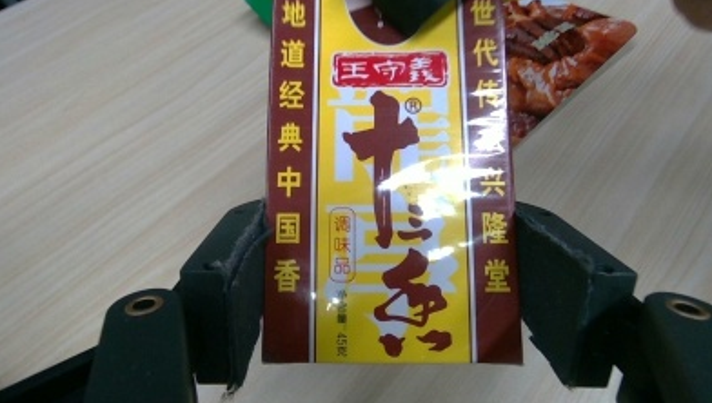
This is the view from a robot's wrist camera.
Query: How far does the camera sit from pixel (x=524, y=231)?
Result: 8.8 centimetres.
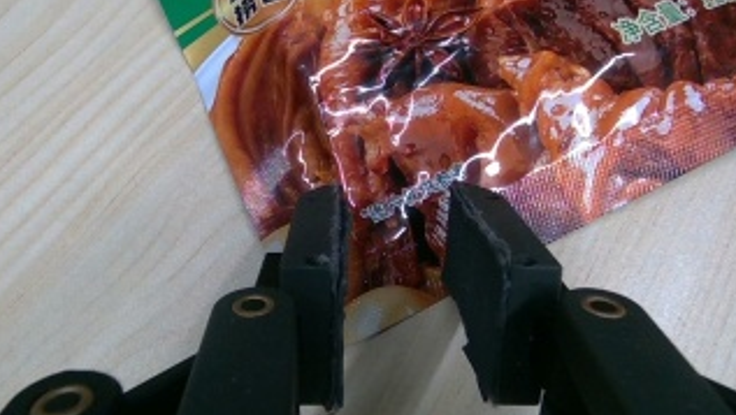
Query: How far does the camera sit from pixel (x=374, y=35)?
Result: 12.8 centimetres.
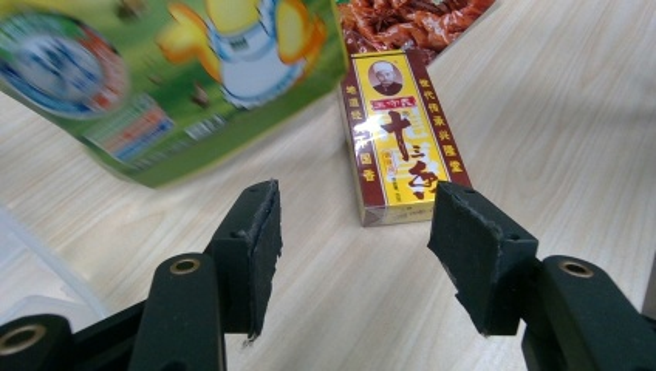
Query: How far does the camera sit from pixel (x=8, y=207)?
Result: 20.3 centimetres.
